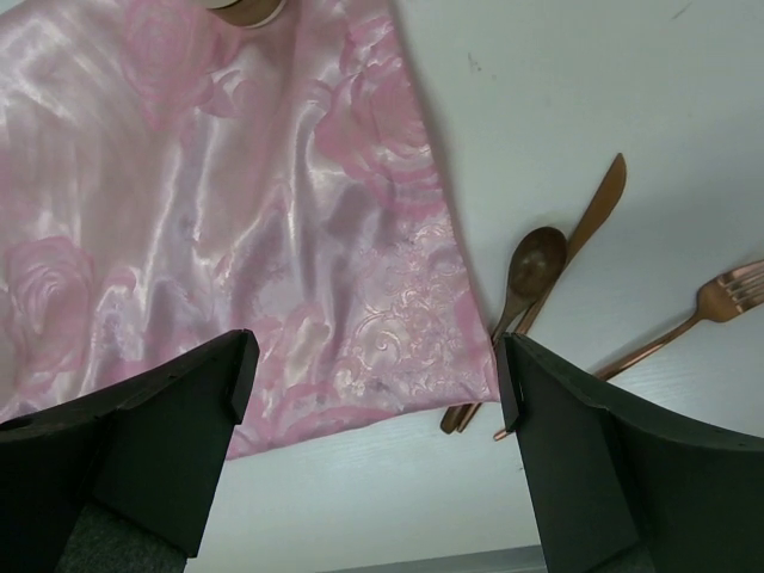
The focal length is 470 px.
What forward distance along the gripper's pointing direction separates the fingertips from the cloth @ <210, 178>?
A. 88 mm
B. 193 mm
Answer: B
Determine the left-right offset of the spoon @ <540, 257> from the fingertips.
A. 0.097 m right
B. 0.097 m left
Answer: A
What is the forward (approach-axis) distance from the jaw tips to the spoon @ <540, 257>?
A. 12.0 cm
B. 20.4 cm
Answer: A
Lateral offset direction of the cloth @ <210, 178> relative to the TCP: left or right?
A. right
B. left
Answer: B
